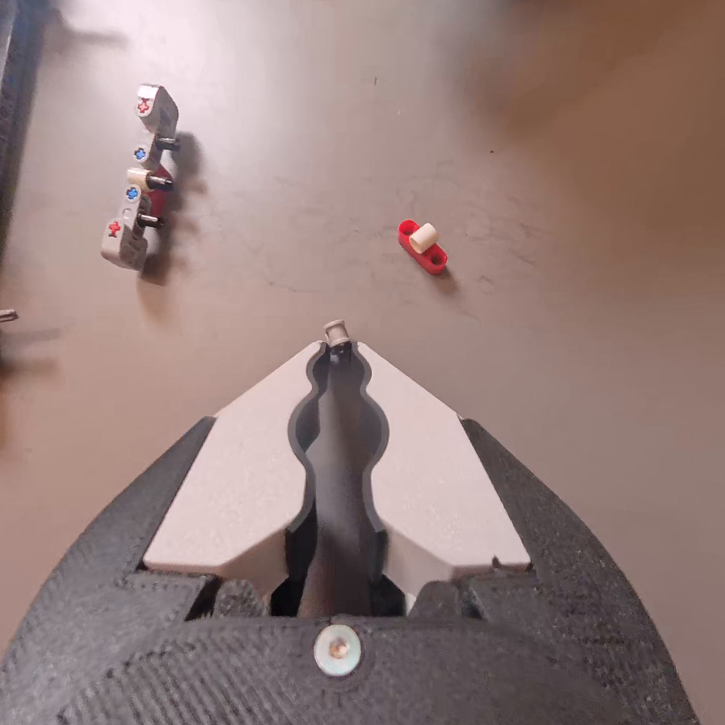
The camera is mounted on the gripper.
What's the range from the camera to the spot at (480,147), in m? 0.165 meters
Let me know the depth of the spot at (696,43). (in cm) 16.5 centimeters
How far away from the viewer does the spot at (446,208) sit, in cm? 16.3 centimeters
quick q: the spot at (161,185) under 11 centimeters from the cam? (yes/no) no
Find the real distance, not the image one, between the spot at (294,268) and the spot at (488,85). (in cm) 10.8 centimeters
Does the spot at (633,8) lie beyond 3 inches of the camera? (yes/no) yes
